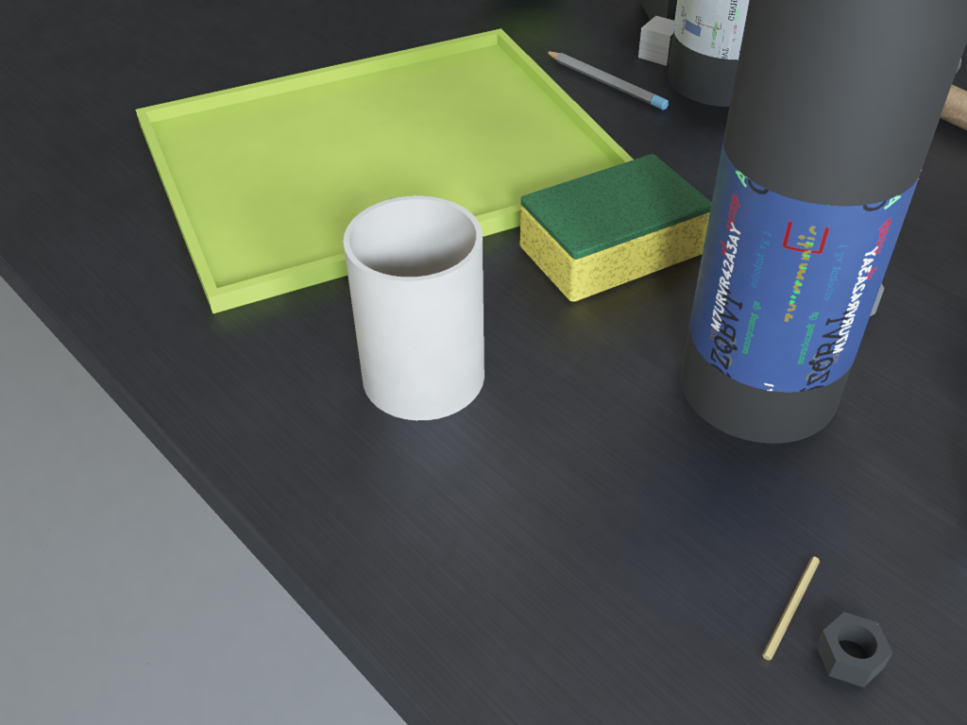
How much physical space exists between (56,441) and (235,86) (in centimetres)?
117.0

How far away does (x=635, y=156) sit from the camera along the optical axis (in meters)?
0.730

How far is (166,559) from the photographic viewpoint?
158.8 cm

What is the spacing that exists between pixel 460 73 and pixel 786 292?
0.439m

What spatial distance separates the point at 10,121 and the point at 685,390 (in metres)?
0.567

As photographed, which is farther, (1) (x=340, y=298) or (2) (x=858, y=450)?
(1) (x=340, y=298)

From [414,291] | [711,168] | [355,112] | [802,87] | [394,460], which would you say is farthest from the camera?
[355,112]

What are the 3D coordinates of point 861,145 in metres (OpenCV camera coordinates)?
(0.153, -0.088, 0.402)

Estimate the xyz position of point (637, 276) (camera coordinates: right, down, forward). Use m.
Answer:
(0.098, -0.055, 0.627)

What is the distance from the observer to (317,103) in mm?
783

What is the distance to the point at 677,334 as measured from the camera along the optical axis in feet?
1.947

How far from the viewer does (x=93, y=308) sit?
0.616 meters

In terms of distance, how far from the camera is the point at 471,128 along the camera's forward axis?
0.754 m

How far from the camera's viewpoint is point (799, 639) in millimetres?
449

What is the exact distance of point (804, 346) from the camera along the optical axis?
0.482 m

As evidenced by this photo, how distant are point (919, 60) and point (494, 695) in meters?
0.311

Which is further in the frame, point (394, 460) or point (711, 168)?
point (711, 168)
